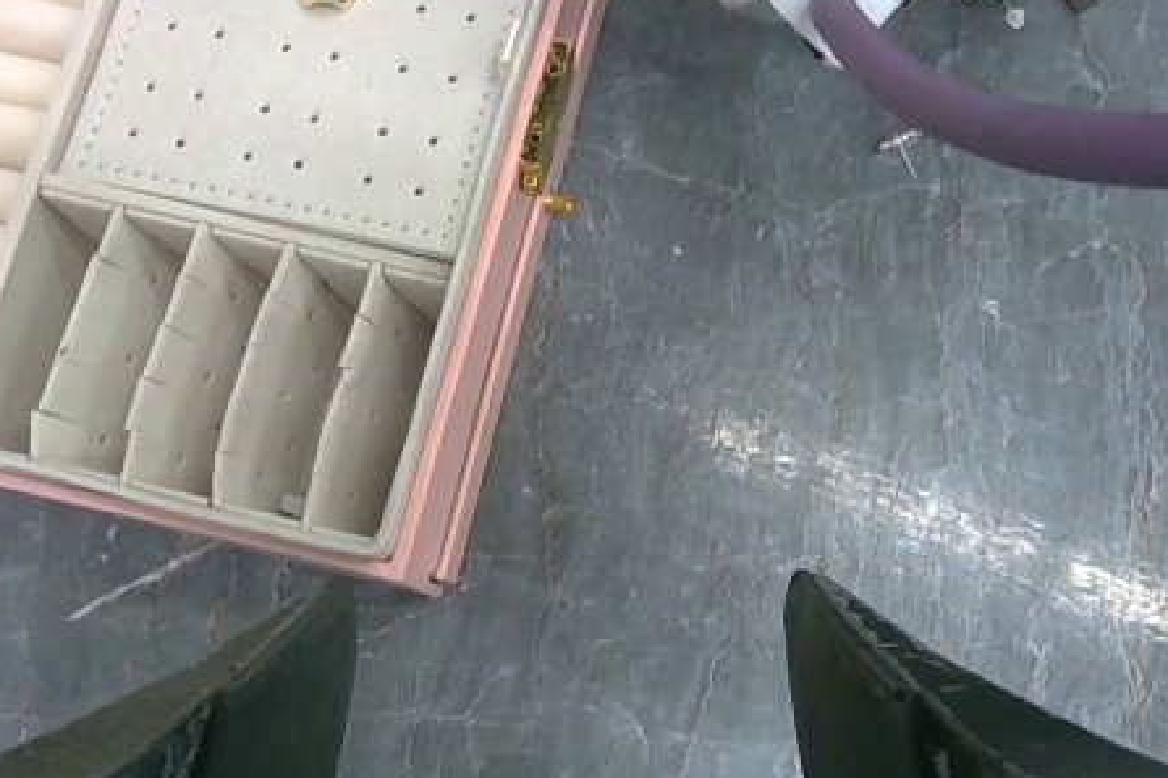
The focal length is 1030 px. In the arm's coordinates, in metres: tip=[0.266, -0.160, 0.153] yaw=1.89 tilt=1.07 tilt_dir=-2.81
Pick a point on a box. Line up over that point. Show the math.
Box: at (124, 229)
Where the gripper would land: (585, 637)
Error right in the picture ≈ -0.102 m
Error up in the picture ≈ 0.089 m
Picture right, in the arm's axes = (cos(yaw), sin(yaw)) = (cos(1.89), sin(1.89)) = (-0.314, 0.949)
Picture up, in the arm's axes = (-sin(yaw), cos(yaw)) = (-0.949, -0.314)
Move = error right × picture right + error up × picture up = -0.102 × (-0.314, 0.949) + 0.089 × (-0.949, -0.314) = (-0.052, -0.125) m
New position = tip + move = (0.266, -0.160) + (-0.052, -0.125) = (0.214, -0.285) m
Length of the move = √((-0.052)² + (-0.125)²) = 0.135 m
Lined up to begin with (within 0.02 m)? 0.135 ≥ 0.02, so no
